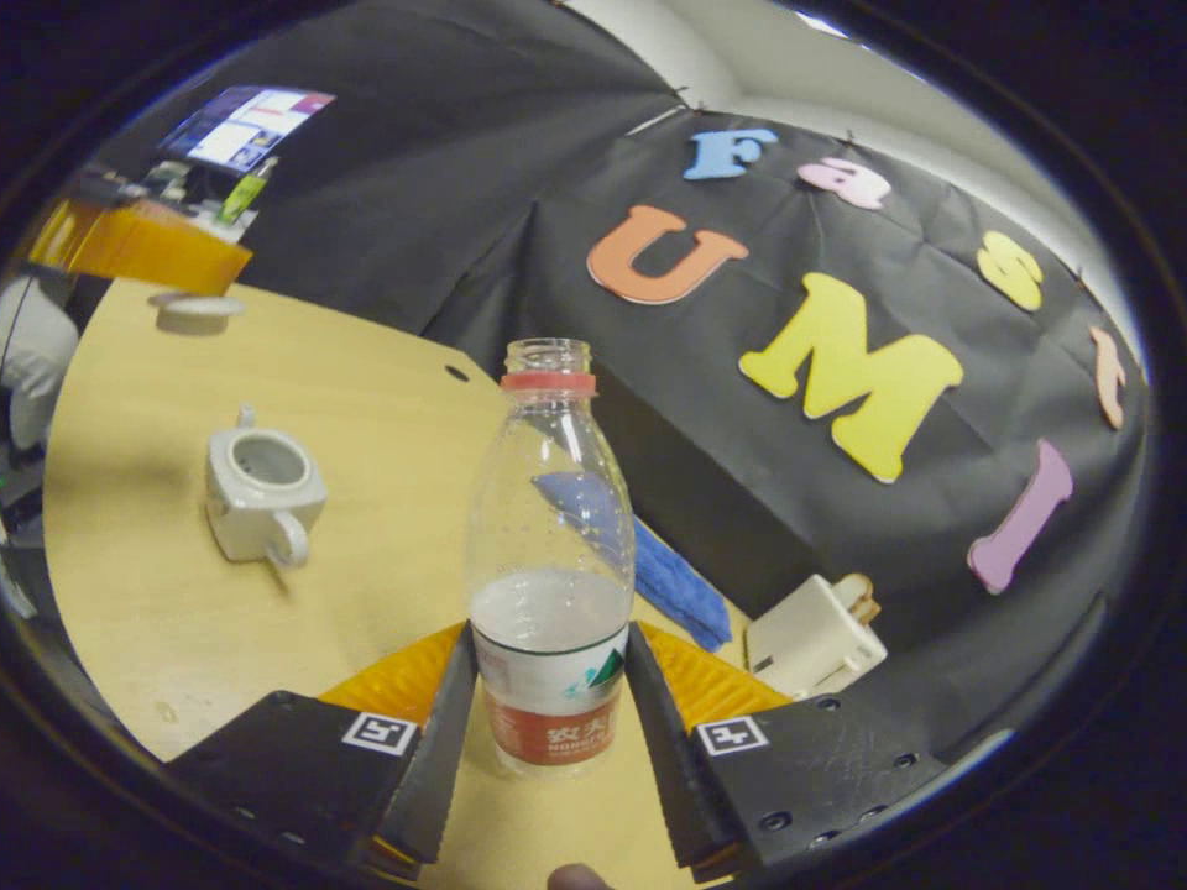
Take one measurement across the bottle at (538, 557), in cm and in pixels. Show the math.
True size ≈ 5.1 cm
Opposite edges: (467, 554), (634, 561)
Size in the image = sqrt((634 - 467)^2 + (561 - 554)^2) = 167 px
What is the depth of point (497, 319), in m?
1.02
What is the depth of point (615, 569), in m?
0.11
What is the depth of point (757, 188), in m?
0.69
